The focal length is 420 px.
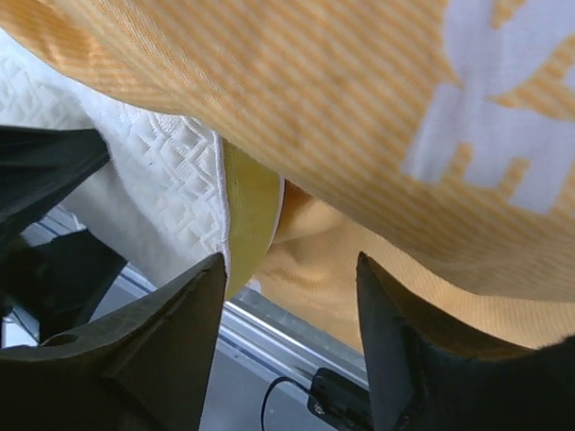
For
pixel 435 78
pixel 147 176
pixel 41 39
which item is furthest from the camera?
pixel 147 176

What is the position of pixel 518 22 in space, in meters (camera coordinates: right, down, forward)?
(0.038, -0.032, 0.066)

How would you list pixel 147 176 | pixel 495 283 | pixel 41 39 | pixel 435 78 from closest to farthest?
1. pixel 435 78
2. pixel 495 283
3. pixel 41 39
4. pixel 147 176

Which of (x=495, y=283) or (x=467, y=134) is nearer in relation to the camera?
(x=467, y=134)

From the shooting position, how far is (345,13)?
0.073m

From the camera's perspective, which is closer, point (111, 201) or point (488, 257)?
point (488, 257)

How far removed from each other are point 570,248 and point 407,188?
1.37 inches

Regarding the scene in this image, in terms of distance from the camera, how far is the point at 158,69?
0.087 meters

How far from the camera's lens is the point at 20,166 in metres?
0.201

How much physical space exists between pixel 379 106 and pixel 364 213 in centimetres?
2.4

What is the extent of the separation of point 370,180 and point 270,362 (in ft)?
1.118

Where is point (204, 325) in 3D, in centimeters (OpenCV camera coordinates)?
(-2.4, 3.2, 12.2)

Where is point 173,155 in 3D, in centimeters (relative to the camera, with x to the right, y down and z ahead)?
(-4.7, -2.5, 17.6)

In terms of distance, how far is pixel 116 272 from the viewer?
28.4cm

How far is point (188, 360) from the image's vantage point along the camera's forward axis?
107mm

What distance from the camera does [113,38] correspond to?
0.290 feet

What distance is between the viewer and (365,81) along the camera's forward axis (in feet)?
0.247

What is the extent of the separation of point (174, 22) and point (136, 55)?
0.013 m

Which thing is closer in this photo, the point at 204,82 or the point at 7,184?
the point at 204,82

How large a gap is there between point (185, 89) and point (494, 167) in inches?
2.45

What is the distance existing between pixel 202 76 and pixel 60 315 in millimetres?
232

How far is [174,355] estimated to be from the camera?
0.096 metres

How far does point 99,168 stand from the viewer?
0.216 meters
